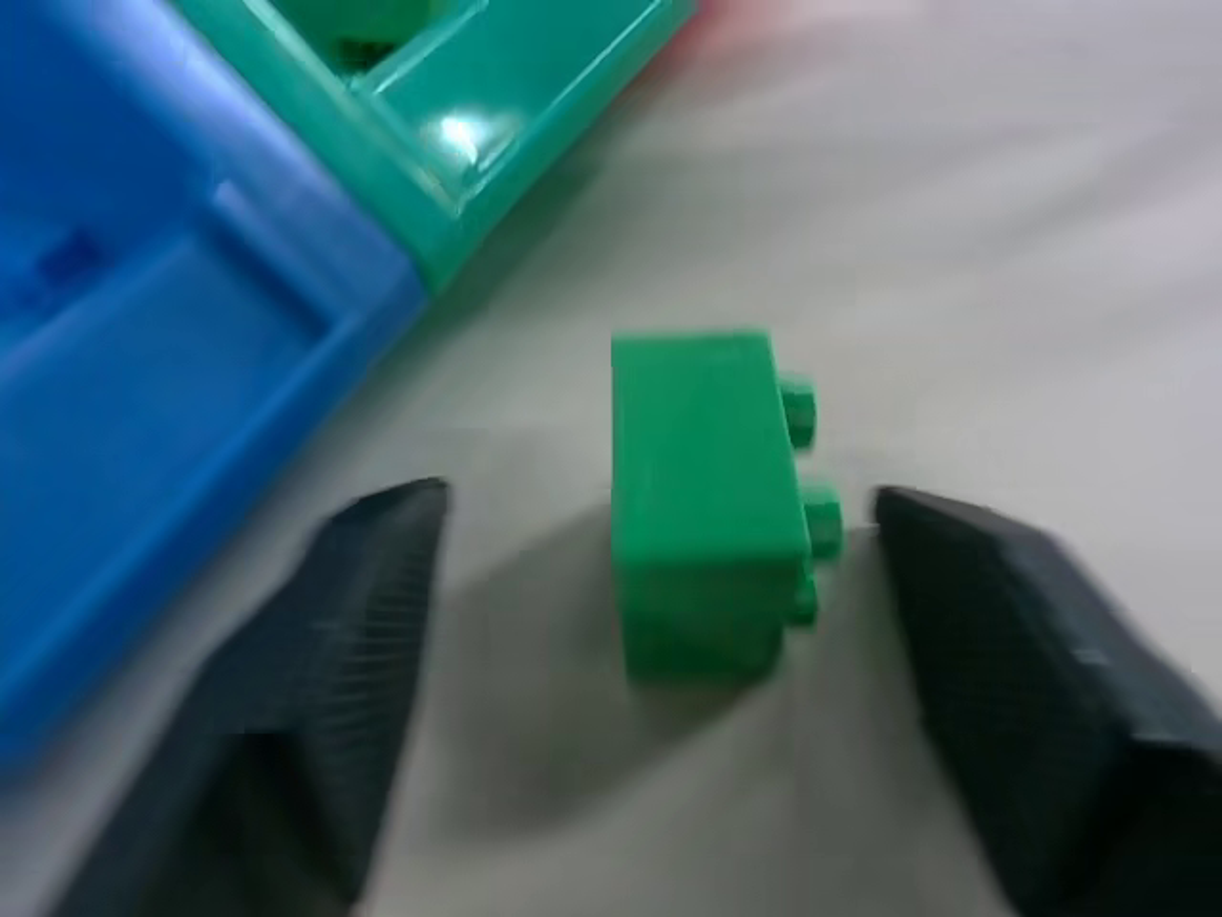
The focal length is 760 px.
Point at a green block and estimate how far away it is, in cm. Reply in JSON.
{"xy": [718, 535], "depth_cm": 8.0}
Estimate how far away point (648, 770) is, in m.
0.101
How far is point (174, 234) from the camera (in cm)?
9.3
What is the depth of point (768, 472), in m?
0.085
